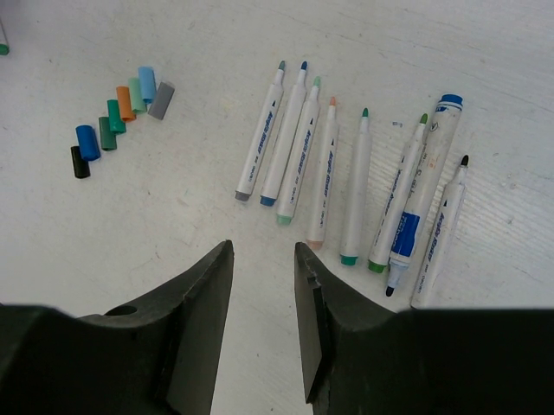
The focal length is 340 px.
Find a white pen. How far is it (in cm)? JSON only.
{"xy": [266, 120], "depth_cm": 26.0}
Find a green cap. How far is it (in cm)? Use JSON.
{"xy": [349, 261], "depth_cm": 24.0}
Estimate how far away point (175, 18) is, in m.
0.298
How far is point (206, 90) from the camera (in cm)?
28.8
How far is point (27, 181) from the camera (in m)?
0.360
